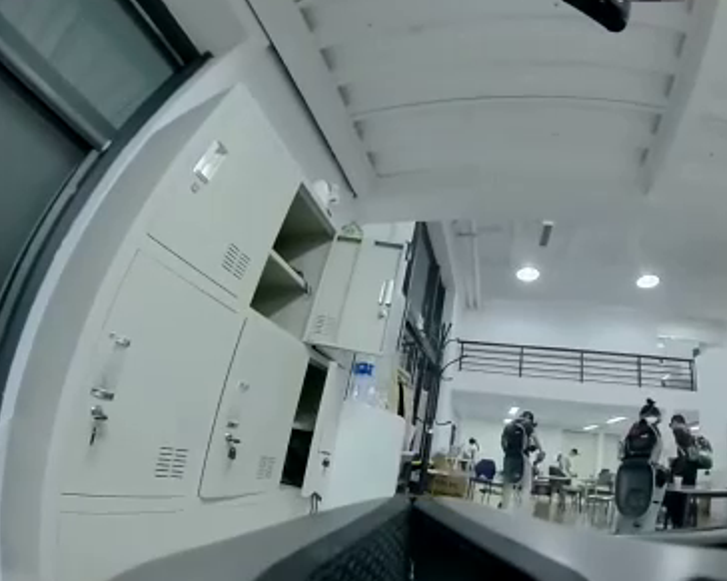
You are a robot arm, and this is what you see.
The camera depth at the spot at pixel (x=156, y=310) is 49.7 cm.
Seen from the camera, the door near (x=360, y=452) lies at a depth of 106.4 cm.
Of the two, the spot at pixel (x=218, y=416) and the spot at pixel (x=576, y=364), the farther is the spot at pixel (x=576, y=364).
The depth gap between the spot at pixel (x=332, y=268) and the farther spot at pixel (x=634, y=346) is 409.2 cm.
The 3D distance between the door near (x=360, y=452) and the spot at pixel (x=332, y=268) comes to 70.6 cm.
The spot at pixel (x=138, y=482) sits 40.7 cm from the camera.
